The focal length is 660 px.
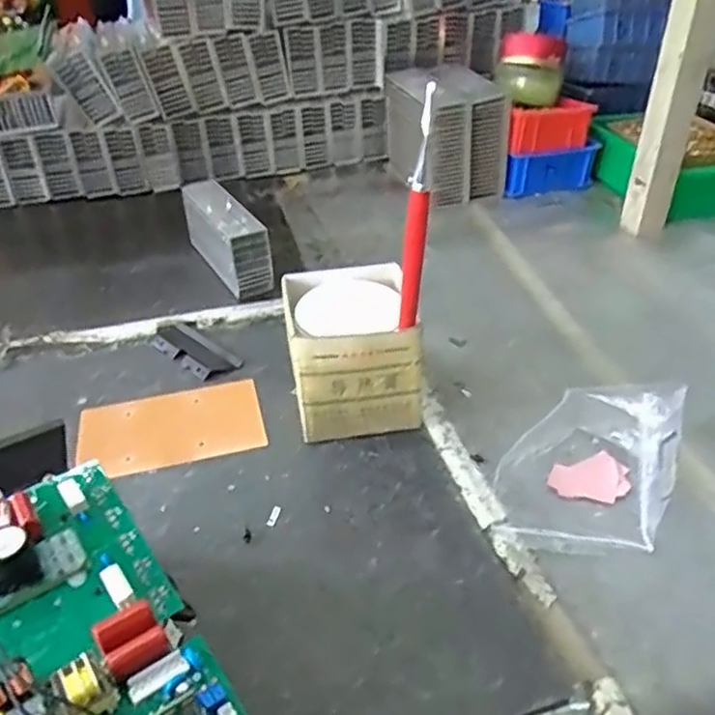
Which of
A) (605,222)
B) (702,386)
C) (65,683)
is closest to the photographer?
(65,683)

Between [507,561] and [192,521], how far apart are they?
23.6 centimetres

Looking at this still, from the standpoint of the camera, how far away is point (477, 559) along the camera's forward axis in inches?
18.28

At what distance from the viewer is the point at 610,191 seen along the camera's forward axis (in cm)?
100.6

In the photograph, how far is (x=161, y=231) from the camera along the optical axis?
1039 mm

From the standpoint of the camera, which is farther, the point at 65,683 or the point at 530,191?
the point at 530,191

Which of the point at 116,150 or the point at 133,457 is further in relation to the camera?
the point at 116,150

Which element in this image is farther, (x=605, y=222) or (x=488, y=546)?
(x=605, y=222)

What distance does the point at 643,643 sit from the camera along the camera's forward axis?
0.405 metres

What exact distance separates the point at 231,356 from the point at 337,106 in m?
0.593

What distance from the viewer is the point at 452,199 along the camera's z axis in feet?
3.184

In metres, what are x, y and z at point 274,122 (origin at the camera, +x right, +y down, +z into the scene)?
(-0.132, -0.377, 1.058)

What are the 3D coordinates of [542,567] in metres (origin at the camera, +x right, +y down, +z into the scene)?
(0.128, 0.146, 0.458)

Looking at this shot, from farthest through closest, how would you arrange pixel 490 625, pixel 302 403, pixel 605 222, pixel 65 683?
1. pixel 605 222
2. pixel 302 403
3. pixel 490 625
4. pixel 65 683

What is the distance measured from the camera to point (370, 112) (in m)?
1.110

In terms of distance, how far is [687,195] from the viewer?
0.888 metres

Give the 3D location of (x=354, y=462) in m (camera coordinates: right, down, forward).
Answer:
(-0.003, 0.088, 0.552)

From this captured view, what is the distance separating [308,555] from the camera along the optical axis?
0.481 metres

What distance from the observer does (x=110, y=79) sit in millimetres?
933

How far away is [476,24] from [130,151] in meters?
0.612

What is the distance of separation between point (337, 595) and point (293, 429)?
0.173m

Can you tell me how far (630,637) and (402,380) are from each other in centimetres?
24.6

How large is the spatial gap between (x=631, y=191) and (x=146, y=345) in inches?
25.54
